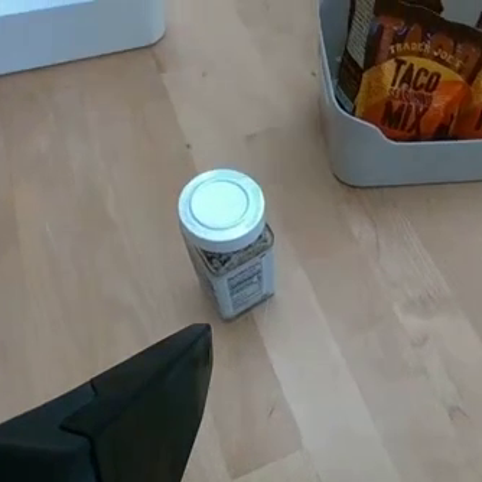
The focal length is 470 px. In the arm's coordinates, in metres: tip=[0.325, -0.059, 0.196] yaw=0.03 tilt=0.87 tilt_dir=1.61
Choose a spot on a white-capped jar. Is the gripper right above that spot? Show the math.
White-capped jar: at (227, 231)
Going straight down, the gripper lands at: (327, 454)
Offset right in the picture ≈ -0.052 m
Offset up in the picture ≈ 0.091 m
Picture right, in the arm's axes = (cos(yaw), sin(yaw)) = (cos(0.03), sin(0.03)) = (1.000, 0.030)
Picture up, in the arm's axes = (-sin(yaw), cos(yaw)) = (-0.030, 1.000)
Move = offset right * picture right + offset up * picture up = -0.052 * (1.000, 0.030) + 0.091 * (-0.030, 1.000) = (-0.055, 0.089) m
Target = tip + move = (0.325, -0.059) + (-0.055, 0.089) = (0.270, 0.030) m
Distance to move = sqrt((-0.055)^2 + 0.089^2) = 0.105 m
Lined up (within 0.02 m)? 0.105 >= 0.02, so no
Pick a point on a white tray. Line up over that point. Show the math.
White tray: at (374, 160)
Going straight down, the gripper lands at: (327, 454)
Offset right in the picture ≈ 0.036 m
Offset up in the picture ≈ 0.195 m
Picture right, in the arm's axes = (cos(yaw), sin(yaw)) = (cos(0.03), sin(0.03)) = (1.000, 0.030)
Picture up, in the arm's axes = (-sin(yaw), cos(yaw)) = (-0.030, 1.000)
Move = offset right * picture right + offset up * picture up = 0.036 * (1.000, 0.030) + 0.195 * (-0.030, 1.000) = (0.030, 0.196) m
Target = tip + move = (0.325, -0.059) + (0.030, 0.196) = (0.355, 0.137) m
Distance to move = sqrt(0.030^2 + 0.196^2) = 0.198 m
Already lined up (within 0.02 m)? 0.198 >= 0.02, so no
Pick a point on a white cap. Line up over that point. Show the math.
White cap: at (221, 202)
Going straight down, the gripper lands at: (327, 454)
Offset right in the picture ≈ -0.056 m
Offset up in the picture ≈ 0.107 m
Picture right, in the arm's axes = (cos(yaw), sin(yaw)) = (cos(0.03), sin(0.03)) = (1.000, 0.030)
Picture up, in the arm's axes = (-sin(yaw), cos(yaw)) = (-0.030, 1.000)
Move = offset right * picture right + offset up * picture up = -0.056 * (1.000, 0.030) + 0.107 * (-0.030, 1.000) = (-0.059, 0.105) m
Target = tip + move = (0.325, -0.059) + (-0.059, 0.105) = (0.266, 0.046) m
Distance to move = sqrt((-0.059)^2 + 0.105^2) = 0.120 m
Already lined up (within 0.02 m)? 0.120 >= 0.02, so no
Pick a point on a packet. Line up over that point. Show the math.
Packet: at (410, 69)
Going straight down, the gripper lands at: (327, 454)
Offset right in the picture ≈ 0.058 m
Offset up in the picture ≈ 0.237 m
Picture right, in the arm's axes = (cos(yaw), sin(yaw)) = (cos(0.03), sin(0.03)) = (1.000, 0.030)
Picture up, in the arm's axes = (-sin(yaw), cos(yaw)) = (-0.030, 1.000)
Move = offset right * picture right + offset up * picture up = 0.058 * (1.000, 0.030) + 0.237 * (-0.030, 1.000) = (0.051, 0.239) m
Target = tip + move = (0.325, -0.059) + (0.051, 0.239) = (0.376, 0.180) m
Distance to move = sqrt(0.051^2 + 0.239^2) = 0.244 m
Already lined up (within 0.02 m)? 0.244 >= 0.02, so no
